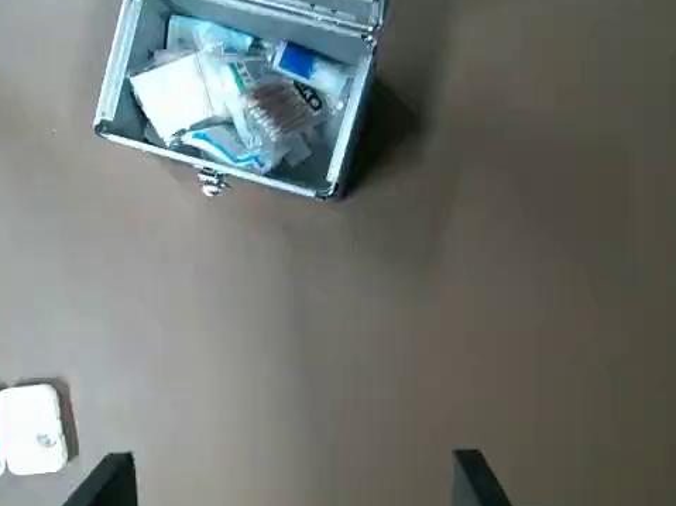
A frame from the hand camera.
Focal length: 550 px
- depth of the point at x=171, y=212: 65 centimeters.
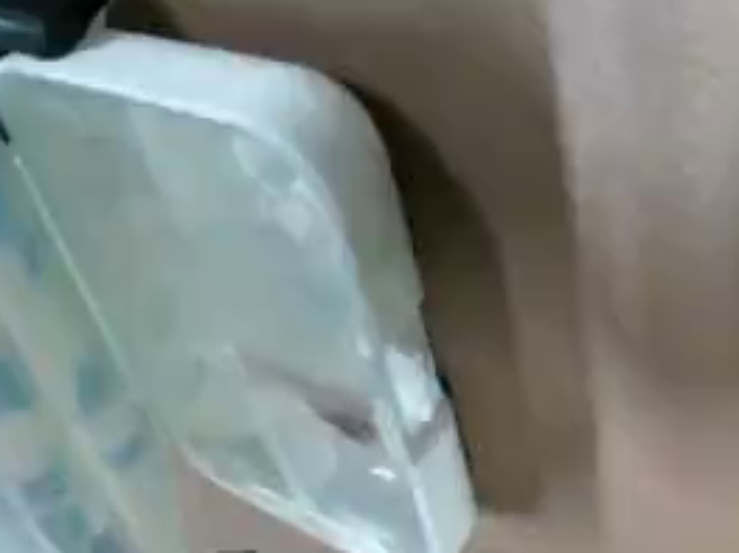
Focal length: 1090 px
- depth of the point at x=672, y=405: 15 centimeters.
